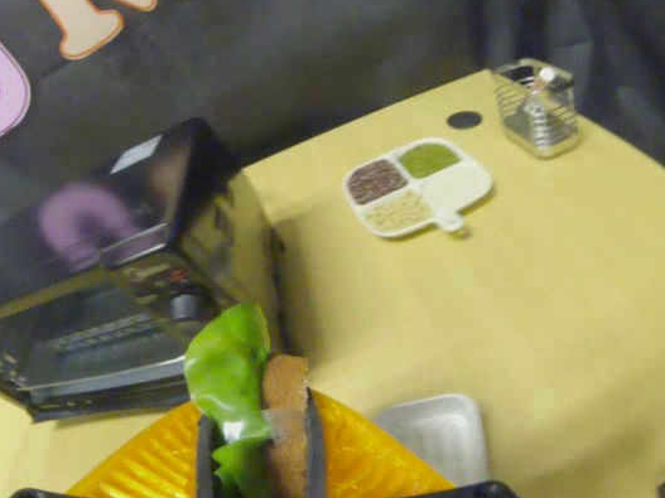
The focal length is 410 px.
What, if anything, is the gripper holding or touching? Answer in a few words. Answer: A green leafy piece and a brown bread-like piece
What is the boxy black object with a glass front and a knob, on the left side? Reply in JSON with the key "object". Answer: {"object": "toaster oven"}
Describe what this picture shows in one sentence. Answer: A gripper with orange fingers holds a green and brown food-like item above a yellow table with a black toaster oven, a divided dish, a wire basket and a pale tray.
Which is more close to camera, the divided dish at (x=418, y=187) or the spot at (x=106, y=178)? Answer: The spot at (x=106, y=178)
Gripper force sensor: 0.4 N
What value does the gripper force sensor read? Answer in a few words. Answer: 0.4 N
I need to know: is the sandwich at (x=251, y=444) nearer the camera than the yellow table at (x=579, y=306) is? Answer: Yes
